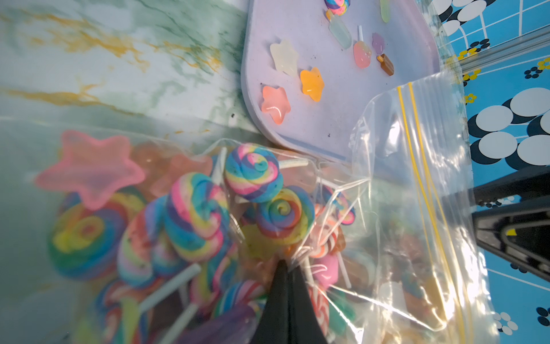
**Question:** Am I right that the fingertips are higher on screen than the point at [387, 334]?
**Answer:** yes

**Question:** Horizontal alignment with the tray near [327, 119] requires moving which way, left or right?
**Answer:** right

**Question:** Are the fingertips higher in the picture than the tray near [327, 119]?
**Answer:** no

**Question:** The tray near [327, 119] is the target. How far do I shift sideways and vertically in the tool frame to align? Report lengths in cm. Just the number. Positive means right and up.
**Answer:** (3.4, 4.8)

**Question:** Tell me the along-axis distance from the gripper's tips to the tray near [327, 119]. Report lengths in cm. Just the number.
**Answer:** 8.7

